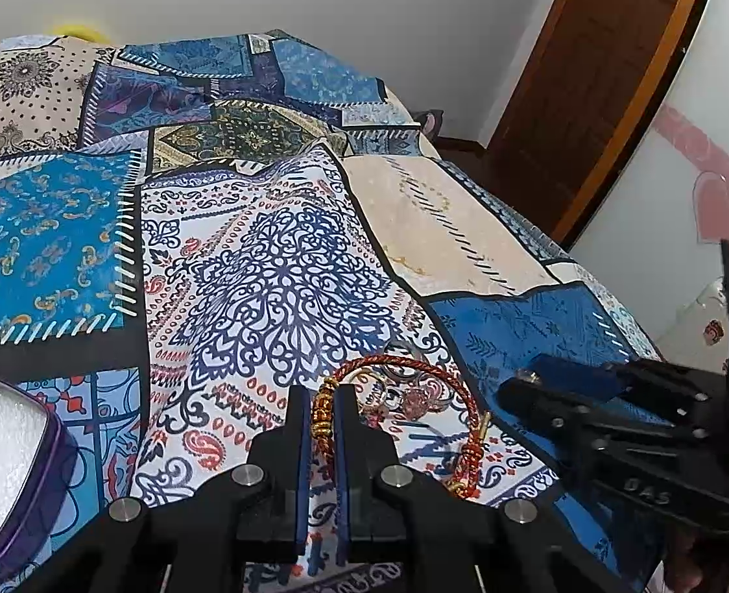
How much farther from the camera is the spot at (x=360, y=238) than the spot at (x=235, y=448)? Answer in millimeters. Around 124mm
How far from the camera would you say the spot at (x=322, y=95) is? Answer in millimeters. Around 636mm
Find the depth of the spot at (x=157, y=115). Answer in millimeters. Around 496mm
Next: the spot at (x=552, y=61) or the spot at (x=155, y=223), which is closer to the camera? The spot at (x=155, y=223)
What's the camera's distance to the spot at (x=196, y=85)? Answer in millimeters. Around 557mm
